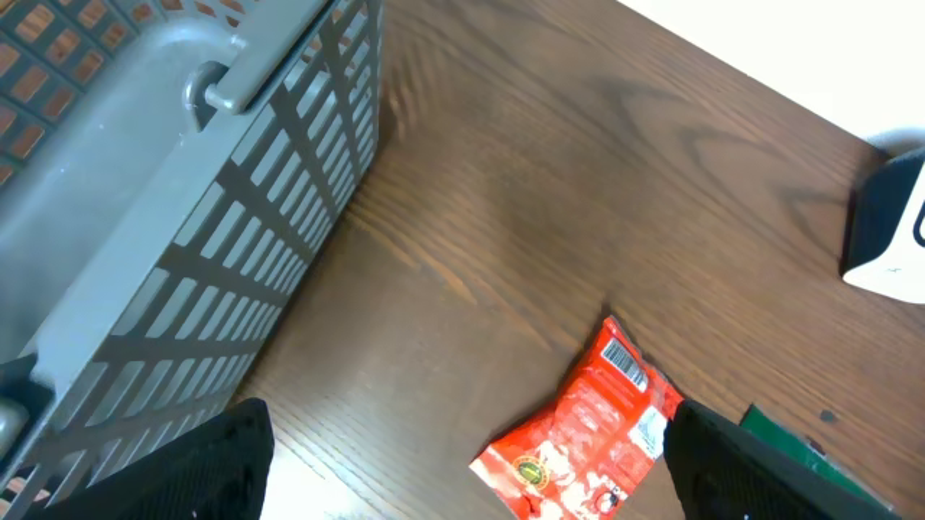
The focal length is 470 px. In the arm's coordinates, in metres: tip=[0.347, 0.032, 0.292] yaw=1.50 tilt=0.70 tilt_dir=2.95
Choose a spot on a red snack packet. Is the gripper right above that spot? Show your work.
Red snack packet: at (564, 468)
Going straight down, the gripper lands at: (425, 388)
Error right in the picture: about 0.106 m
Error up in the picture: about -0.059 m
Picture right, in the arm's axes = (cos(yaw), sin(yaw)) = (cos(1.50), sin(1.50)) = (0.071, 0.997)
Picture up, in the arm's axes = (-sin(yaw), cos(yaw)) = (-0.997, 0.071)
Move = error right * picture right + error up * picture up = 0.106 * (0.071, 0.997) + (-0.059) * (-0.997, 0.071) = (0.066, 0.101) m
Target = tip + move = (0.347, 0.032) + (0.066, 0.101) = (0.413, 0.133) m
Distance to move = sqrt(0.066^2 + 0.101^2) = 0.121 m
Lined up (within 0.02 m)? 0.121 >= 0.02, so no
